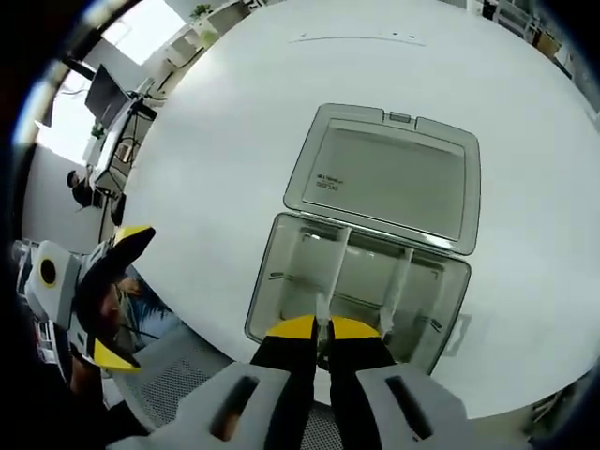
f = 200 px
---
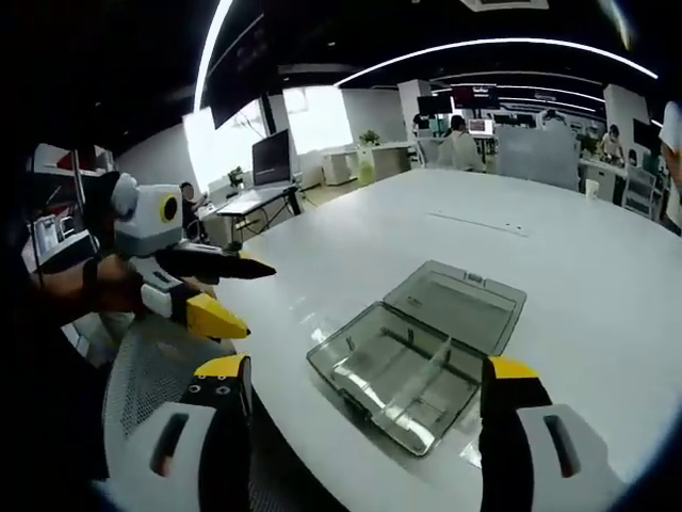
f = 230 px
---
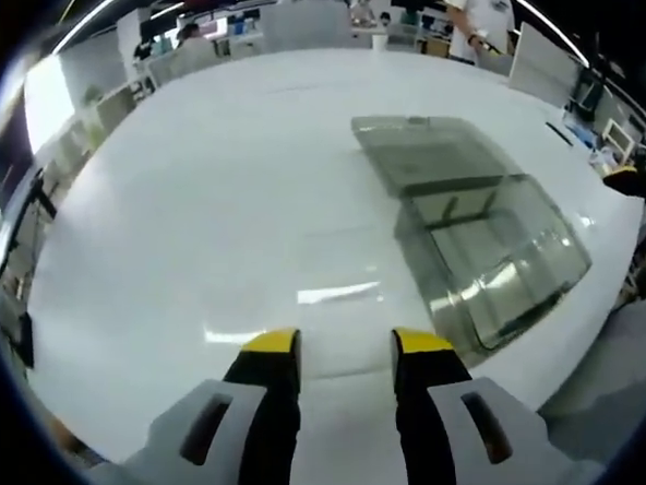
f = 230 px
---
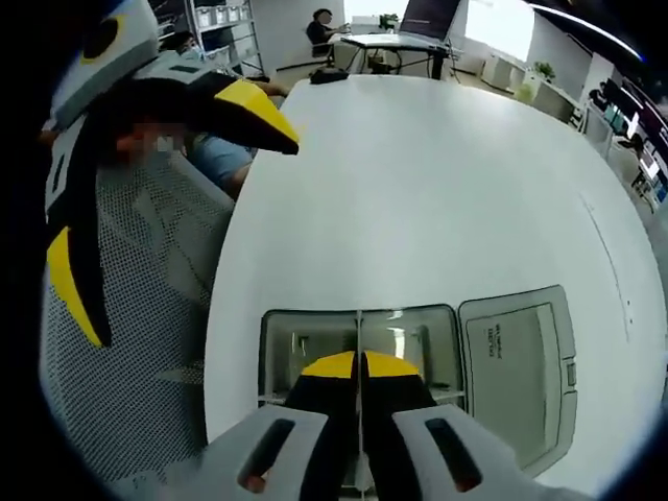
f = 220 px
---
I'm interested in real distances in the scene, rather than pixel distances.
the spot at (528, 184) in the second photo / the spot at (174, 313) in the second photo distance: 1.152 metres
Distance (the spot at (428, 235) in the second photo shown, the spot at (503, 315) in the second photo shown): 0.297 metres
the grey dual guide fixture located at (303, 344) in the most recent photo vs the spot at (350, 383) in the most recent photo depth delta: 0.080 metres
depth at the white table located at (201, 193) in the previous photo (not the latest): 0.224 metres
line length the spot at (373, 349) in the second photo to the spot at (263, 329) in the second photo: 0.189 metres
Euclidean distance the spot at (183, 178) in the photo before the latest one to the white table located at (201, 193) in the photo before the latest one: 0.051 metres
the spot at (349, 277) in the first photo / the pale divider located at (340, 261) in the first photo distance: 0.018 metres
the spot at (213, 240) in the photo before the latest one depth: 0.188 metres
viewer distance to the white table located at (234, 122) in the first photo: 0.268 metres
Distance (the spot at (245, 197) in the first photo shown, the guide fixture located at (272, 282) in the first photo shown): 0.114 metres
